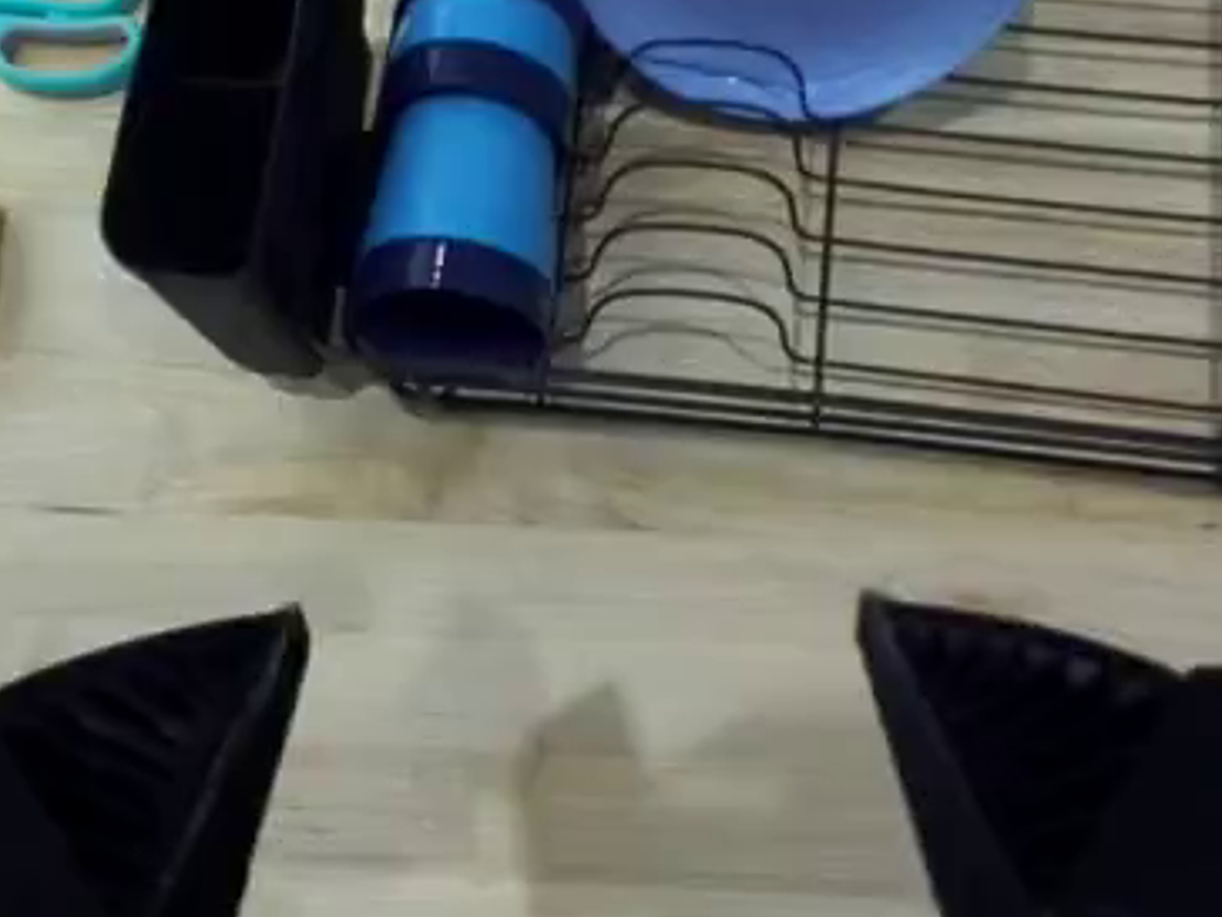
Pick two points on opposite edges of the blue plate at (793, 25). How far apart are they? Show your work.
Physical size: about 15.7 cm
Edge pixels: (595, 25), (1002, 25)
Apparent size = 1002 - 595 = 407 px
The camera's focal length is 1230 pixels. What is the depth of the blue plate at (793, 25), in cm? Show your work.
Depth = focal length * physical size / apparent size = 1230 * 15.7 / 407 = 47.4 cm
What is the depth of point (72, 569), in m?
0.502
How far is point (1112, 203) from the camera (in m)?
0.523
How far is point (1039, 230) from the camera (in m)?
0.521
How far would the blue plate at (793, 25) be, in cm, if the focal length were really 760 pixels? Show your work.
Depth = focal length * physical size / apparent size = 760 * 15.7 / 407 = 29.3 cm
